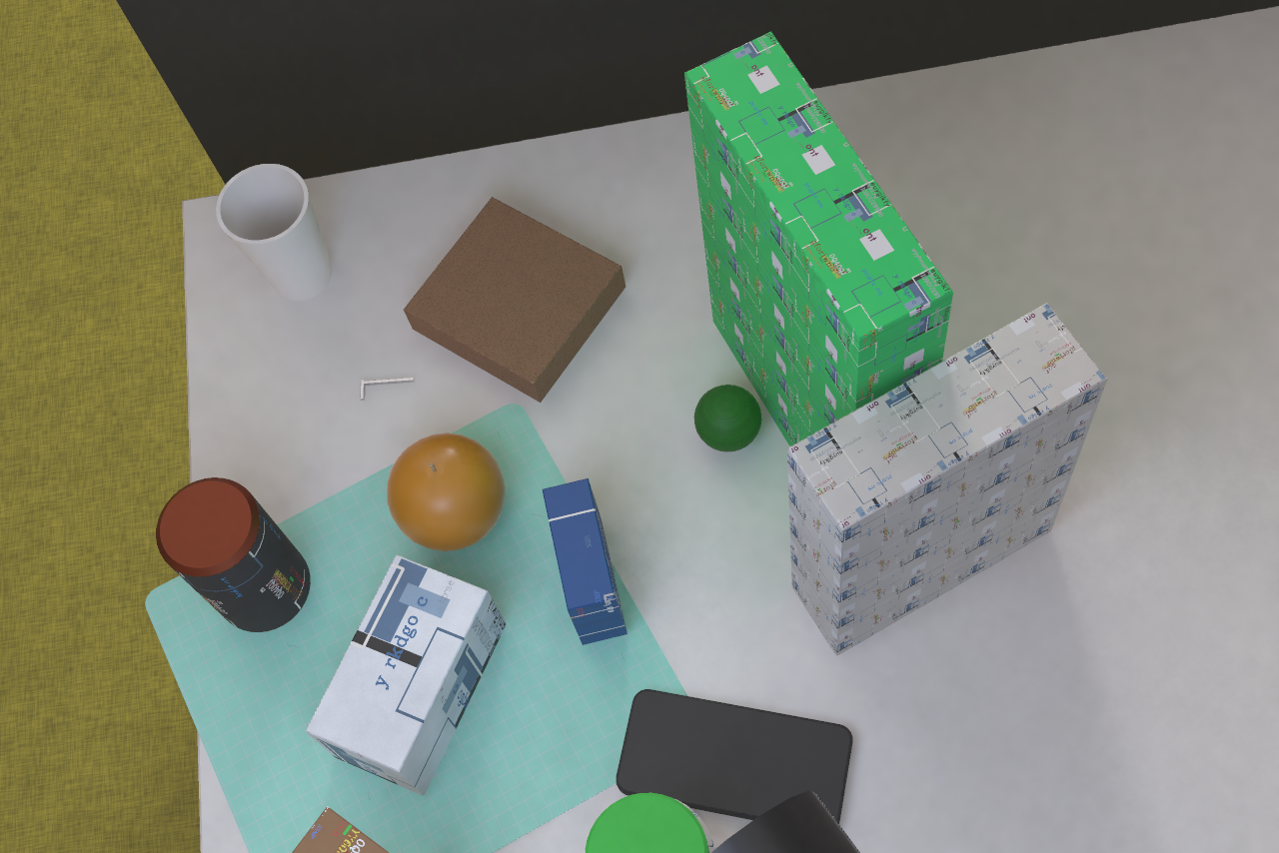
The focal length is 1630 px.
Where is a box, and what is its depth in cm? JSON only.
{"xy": [516, 299], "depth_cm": 116.2}
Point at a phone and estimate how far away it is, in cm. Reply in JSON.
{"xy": [730, 755], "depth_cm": 103.4}
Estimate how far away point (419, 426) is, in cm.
116.3
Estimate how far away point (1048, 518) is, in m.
1.05
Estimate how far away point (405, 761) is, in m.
0.99
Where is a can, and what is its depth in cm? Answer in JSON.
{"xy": [233, 554], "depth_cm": 100.0}
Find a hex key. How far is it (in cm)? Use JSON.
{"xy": [381, 383], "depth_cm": 117.7}
